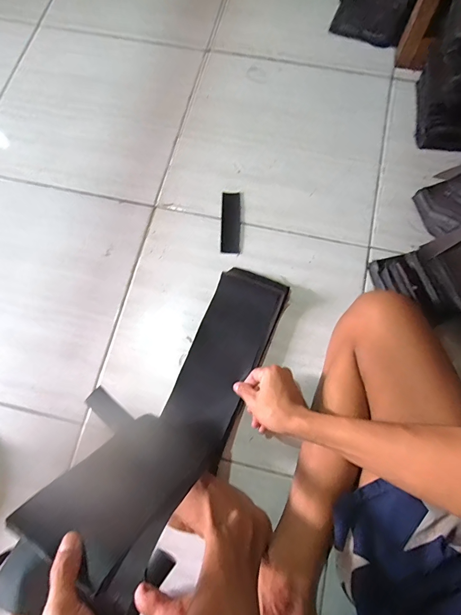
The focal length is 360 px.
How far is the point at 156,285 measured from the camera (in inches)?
24.60

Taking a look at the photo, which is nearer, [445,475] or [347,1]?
[445,475]

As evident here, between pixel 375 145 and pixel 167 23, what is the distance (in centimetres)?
55.2

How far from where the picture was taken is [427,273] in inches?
20.73

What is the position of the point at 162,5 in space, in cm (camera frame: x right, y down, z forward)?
(-15.4, -68.6, 80.9)

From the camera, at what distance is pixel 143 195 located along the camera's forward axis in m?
0.672

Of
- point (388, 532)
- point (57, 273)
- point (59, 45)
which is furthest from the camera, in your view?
point (59, 45)

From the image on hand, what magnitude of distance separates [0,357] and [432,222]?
0.759 meters

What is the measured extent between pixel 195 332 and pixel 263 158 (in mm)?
362

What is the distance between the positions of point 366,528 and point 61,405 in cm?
47.2

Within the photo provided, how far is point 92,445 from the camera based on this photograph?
0.551 metres

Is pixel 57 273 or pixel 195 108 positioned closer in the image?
pixel 57 273

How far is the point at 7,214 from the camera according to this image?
672mm

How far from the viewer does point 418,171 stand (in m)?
0.673

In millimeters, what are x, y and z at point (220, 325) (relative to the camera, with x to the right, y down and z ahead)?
(-17, 29, 586)

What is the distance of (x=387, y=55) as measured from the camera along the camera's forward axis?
0.742 metres

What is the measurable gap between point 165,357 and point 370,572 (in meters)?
0.390

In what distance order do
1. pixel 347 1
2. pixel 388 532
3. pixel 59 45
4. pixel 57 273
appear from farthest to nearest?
pixel 59 45
pixel 347 1
pixel 57 273
pixel 388 532

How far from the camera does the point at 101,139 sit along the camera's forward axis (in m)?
0.713

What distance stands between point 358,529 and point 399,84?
0.820 meters

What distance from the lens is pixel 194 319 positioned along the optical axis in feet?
1.977

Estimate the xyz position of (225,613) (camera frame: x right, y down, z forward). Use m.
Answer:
(-0.004, 0.254, 0.297)

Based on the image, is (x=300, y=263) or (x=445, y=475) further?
(x=300, y=263)
